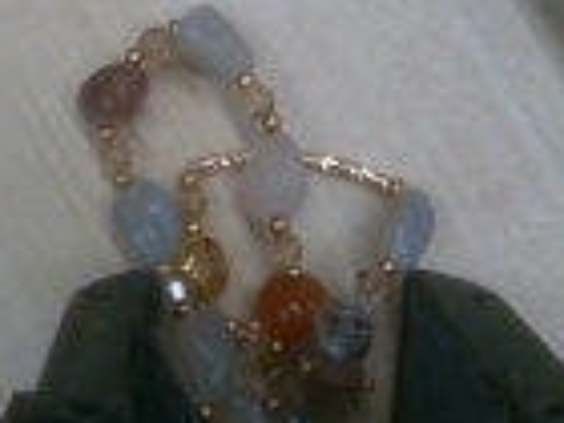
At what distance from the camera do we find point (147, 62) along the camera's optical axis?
0.107m

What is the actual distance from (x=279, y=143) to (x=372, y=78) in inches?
0.54

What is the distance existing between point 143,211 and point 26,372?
0.082 feet

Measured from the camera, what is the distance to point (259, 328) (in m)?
0.106

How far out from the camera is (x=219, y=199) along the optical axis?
108 millimetres

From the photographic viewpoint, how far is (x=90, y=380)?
0.071m

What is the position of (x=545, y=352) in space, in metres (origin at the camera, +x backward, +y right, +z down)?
(-0.078, 0.023, 0.012)

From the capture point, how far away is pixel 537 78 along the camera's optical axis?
0.112m

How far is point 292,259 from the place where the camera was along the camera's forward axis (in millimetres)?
108

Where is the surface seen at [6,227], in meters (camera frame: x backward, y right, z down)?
(-0.106, -0.034, 0.002)

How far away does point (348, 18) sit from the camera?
0.360ft

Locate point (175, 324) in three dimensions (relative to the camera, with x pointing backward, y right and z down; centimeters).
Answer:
(-10.3, -1.3, 1.4)

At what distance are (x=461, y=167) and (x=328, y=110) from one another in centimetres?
1.8

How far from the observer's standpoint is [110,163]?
4.20 inches

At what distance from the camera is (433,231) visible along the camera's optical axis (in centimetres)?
11.0

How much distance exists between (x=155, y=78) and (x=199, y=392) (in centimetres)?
4.0

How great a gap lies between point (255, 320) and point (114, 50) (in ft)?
0.122
